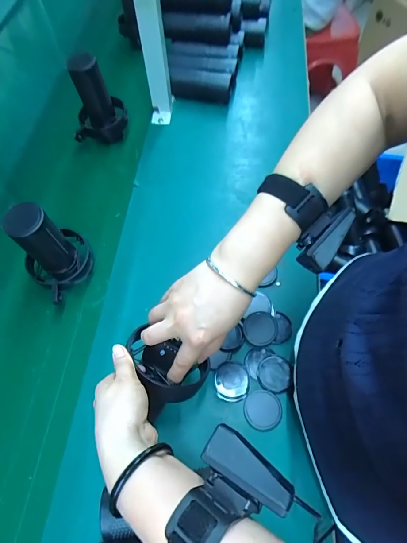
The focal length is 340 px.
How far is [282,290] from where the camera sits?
527 mm

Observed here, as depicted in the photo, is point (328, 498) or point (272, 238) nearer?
point (272, 238)

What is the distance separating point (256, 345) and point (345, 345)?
9.62 inches

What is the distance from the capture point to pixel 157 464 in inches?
10.34

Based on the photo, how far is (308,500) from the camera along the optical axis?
43.5cm

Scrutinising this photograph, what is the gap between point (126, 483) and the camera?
25.0cm

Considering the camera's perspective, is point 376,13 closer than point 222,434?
No

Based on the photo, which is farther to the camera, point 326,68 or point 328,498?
point 326,68

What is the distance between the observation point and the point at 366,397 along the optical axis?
0.812 feet

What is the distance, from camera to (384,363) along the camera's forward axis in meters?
0.236

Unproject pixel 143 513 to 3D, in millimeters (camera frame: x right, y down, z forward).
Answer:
(-42, 167, 236)

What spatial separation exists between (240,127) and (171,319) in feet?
1.826

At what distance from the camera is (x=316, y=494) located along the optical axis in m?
0.437

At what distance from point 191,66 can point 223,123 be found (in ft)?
0.546

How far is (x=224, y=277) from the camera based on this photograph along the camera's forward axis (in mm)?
318

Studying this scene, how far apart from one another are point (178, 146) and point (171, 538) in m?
0.641

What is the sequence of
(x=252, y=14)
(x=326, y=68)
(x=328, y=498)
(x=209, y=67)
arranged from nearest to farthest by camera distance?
(x=328, y=498)
(x=209, y=67)
(x=252, y=14)
(x=326, y=68)

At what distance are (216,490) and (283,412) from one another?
24.5cm

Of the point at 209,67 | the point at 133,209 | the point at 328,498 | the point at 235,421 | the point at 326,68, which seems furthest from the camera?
the point at 326,68

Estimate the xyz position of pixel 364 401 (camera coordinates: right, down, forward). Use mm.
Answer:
(118, 95, 250)

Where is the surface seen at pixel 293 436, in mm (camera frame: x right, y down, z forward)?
(122, 223, 462)

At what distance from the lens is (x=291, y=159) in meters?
0.329

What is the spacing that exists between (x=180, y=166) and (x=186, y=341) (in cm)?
45.3
